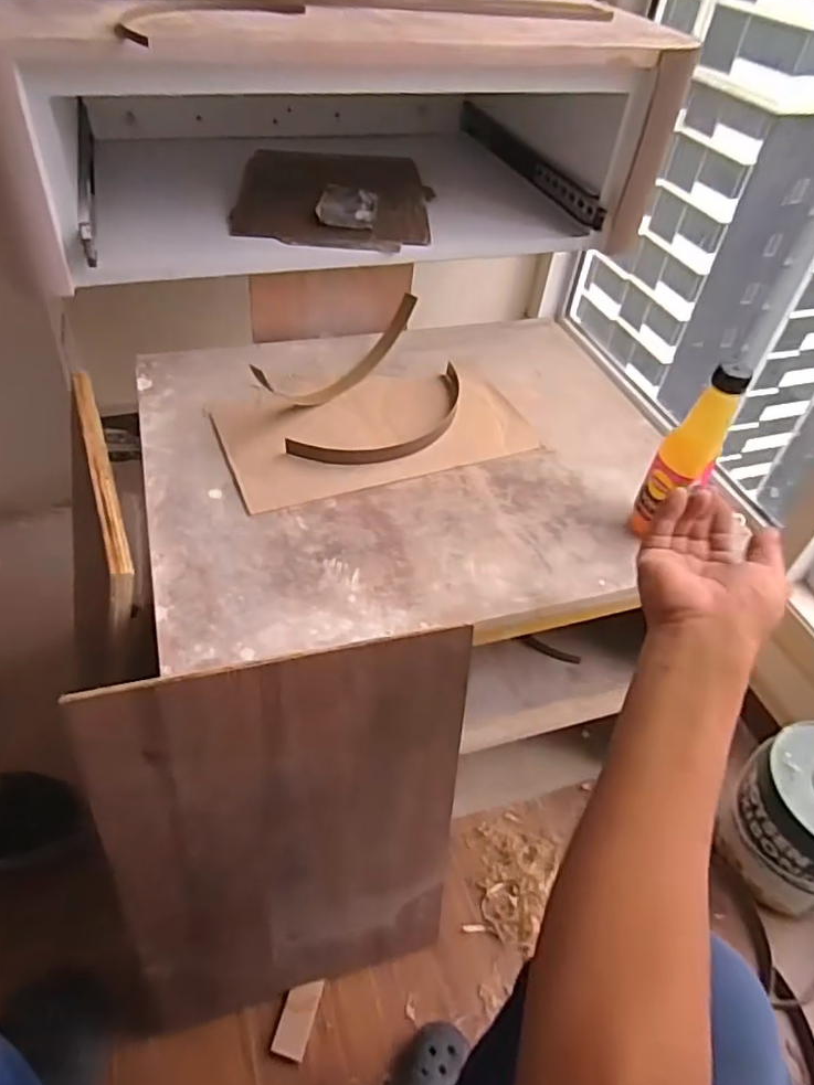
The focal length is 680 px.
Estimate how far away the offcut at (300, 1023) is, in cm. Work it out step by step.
Endpoints: (316, 981), (289, 1063)
Physical size: about 9.9 cm
Apparent size = sqrt((316 - 289)^2 + (1063 - 981)^2) = 86 px
Depth = focal length * physical size / apparent size = 680 * 9.9 / 86 = 78.3 cm
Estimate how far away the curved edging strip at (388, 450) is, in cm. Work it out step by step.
Endpoints: (286, 453), (458, 375)
Physical size: about 22.0 cm
Apparent size = sqrt((458 - 286)^2 + (453 - 375)^2) = 189 px
Depth = focal length * physical size / apparent size = 680 * 22.0 / 189 = 79.2 cm
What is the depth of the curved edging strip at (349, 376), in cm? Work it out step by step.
Endpoints: (254, 377), (417, 301)
Physical size: about 22.6 cm
Apparent size = sqrt((417 - 254)^2 + (377 - 301)^2) = 180 px
Depth = focal length * physical size / apparent size = 680 * 22.6 / 180 = 85.4 cm
